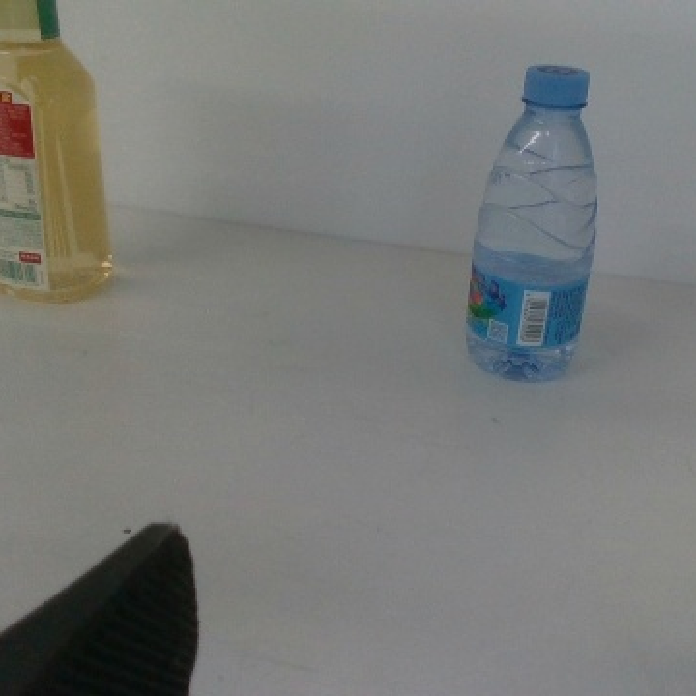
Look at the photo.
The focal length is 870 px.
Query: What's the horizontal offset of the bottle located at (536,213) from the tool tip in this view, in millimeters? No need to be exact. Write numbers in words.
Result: Right by fifty-five millimetres.
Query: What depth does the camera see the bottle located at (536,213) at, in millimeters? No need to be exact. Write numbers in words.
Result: Four hundred forty-nine millimetres.
